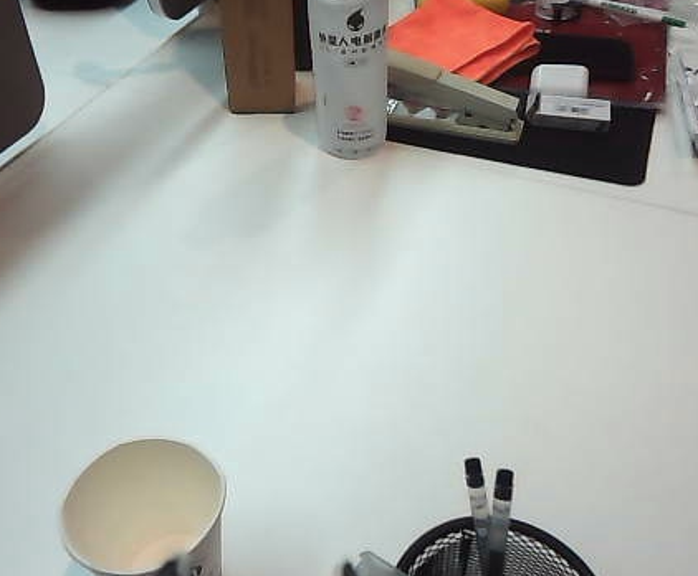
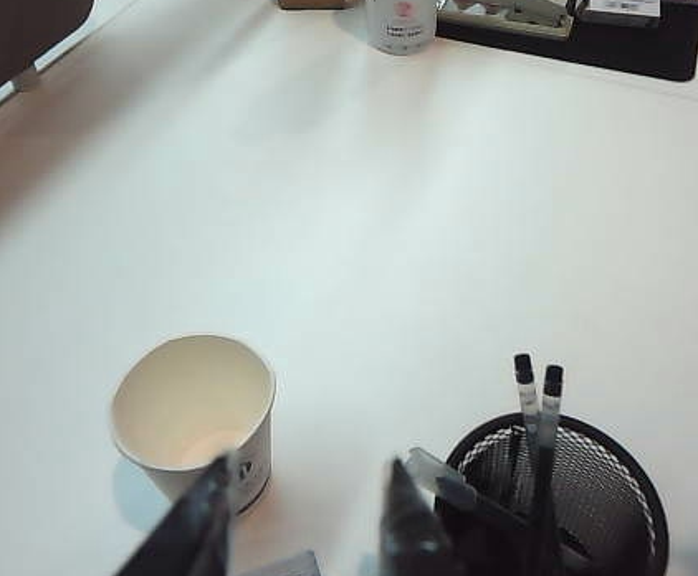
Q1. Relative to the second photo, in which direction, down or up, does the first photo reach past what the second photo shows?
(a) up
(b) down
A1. a

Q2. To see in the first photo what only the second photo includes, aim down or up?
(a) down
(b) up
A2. a

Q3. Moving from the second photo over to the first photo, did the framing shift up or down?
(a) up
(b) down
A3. a

